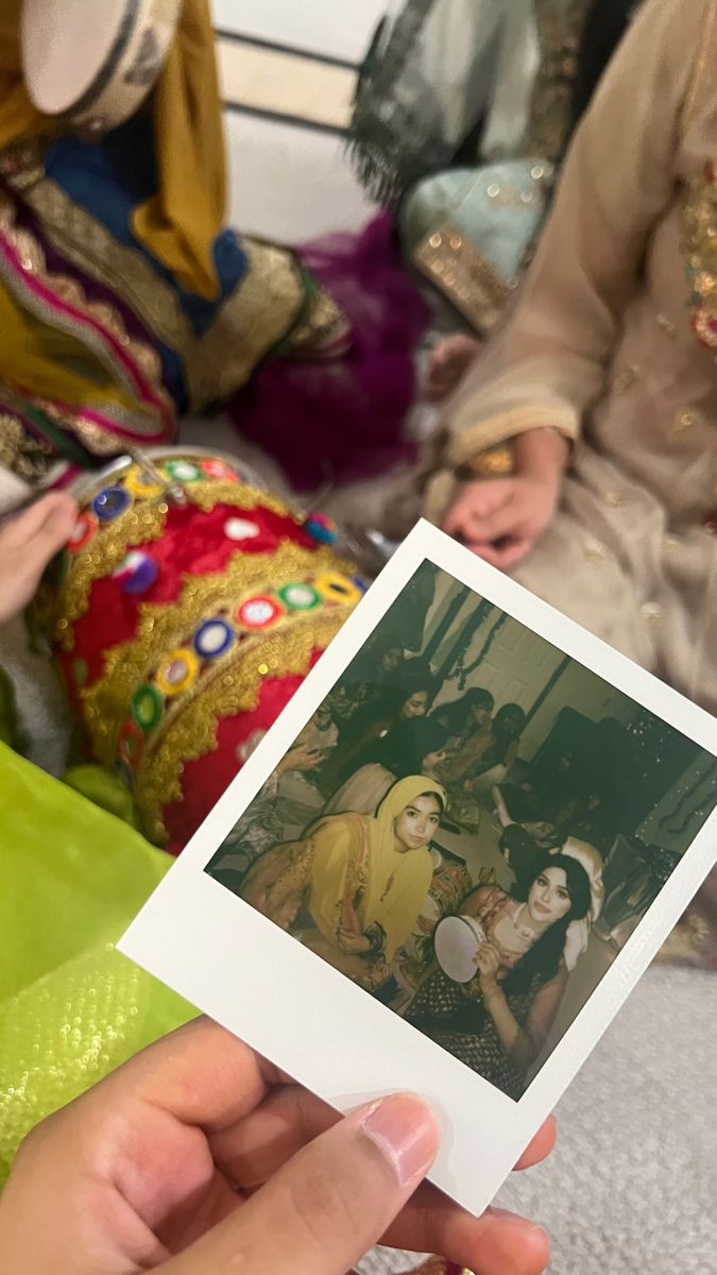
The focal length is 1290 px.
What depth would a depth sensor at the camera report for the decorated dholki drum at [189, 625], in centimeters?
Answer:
78.5
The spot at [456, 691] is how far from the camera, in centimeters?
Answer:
59.3
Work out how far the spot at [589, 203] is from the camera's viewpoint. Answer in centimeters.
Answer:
79.6
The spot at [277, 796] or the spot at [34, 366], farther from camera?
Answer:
spot at [34, 366]
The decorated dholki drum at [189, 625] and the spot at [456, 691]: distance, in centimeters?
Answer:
24.4
